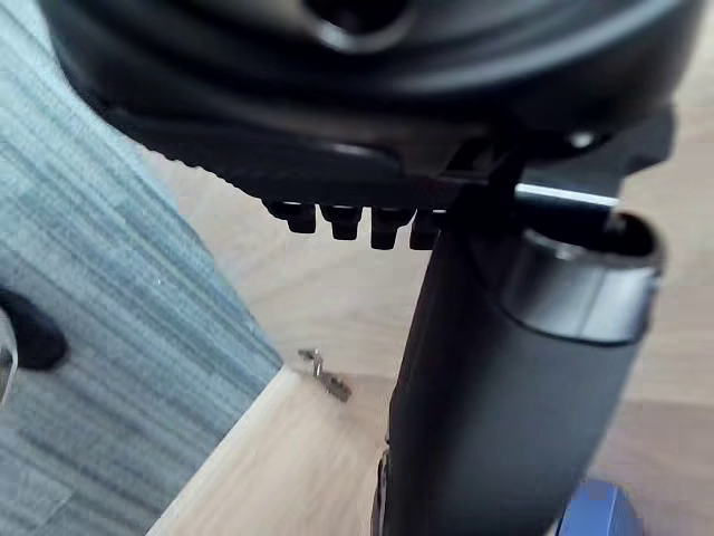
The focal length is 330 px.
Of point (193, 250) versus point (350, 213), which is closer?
point (350, 213)

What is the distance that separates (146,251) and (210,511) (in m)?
0.401

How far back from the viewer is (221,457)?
512 millimetres

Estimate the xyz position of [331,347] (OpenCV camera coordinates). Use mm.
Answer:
(-49, 81, 421)

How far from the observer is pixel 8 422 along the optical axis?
41.2 cm

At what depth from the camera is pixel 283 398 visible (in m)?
0.552

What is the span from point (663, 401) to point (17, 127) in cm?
76.0

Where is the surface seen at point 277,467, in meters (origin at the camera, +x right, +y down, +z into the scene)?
(-0.148, 0.292, 0.529)

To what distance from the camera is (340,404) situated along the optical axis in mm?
560

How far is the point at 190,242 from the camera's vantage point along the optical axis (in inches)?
22.23

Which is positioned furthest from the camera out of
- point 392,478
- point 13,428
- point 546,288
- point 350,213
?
point 13,428

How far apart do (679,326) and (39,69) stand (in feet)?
2.558

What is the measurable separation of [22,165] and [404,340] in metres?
0.574

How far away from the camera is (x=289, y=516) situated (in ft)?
1.742

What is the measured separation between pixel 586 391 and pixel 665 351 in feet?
0.559

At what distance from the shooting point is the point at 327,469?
57.5 cm

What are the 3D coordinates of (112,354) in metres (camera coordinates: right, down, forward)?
(-0.377, 0.104, 0.485)

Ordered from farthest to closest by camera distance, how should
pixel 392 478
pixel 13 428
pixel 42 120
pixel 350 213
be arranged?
pixel 42 120 > pixel 13 428 > pixel 350 213 > pixel 392 478

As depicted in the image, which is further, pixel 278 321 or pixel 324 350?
pixel 278 321

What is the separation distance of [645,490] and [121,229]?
27.29 inches

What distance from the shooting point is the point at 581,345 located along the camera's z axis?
0.041 meters

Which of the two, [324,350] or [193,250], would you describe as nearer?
[324,350]

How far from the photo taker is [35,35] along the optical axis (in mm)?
473
